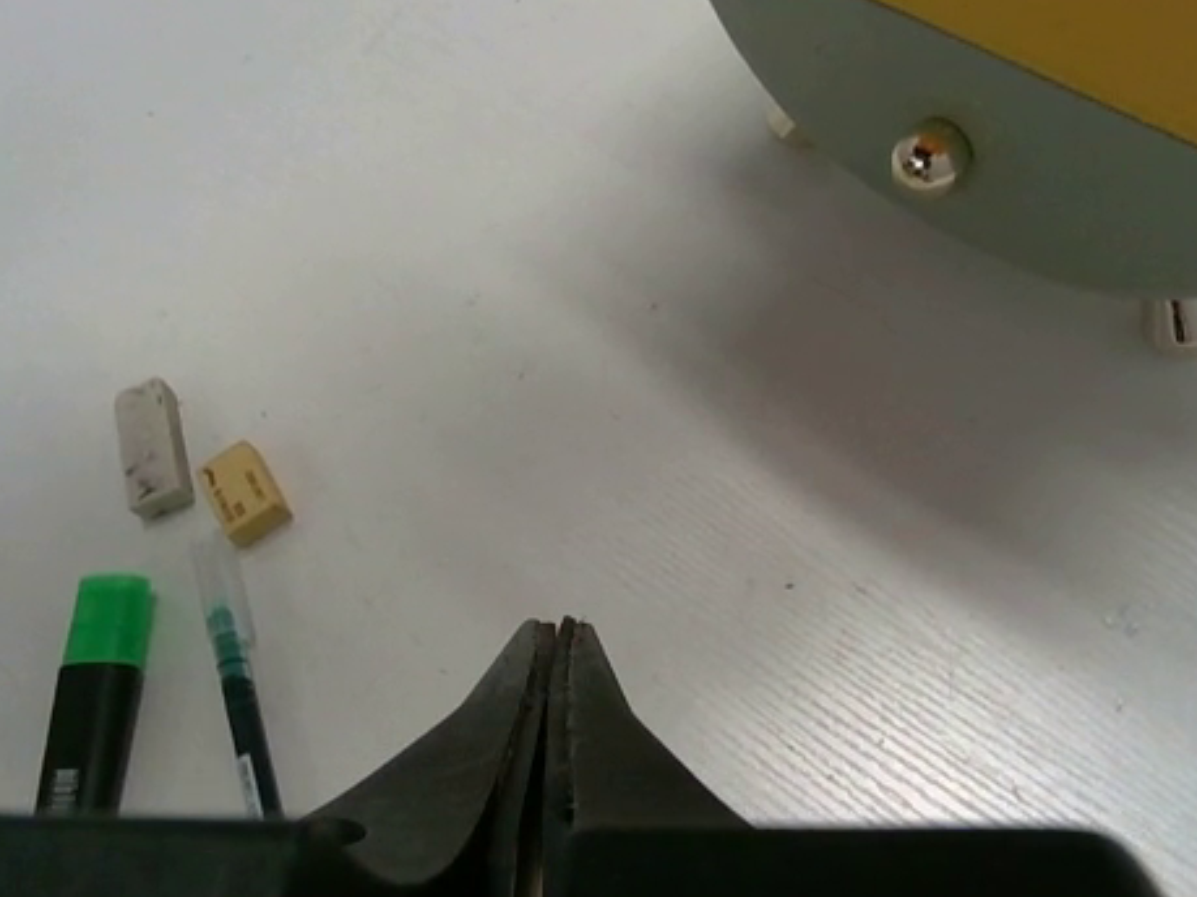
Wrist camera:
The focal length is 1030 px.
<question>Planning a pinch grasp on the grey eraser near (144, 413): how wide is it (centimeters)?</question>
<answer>2.4 cm</answer>
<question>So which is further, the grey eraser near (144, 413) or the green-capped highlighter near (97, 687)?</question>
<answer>the grey eraser</answer>
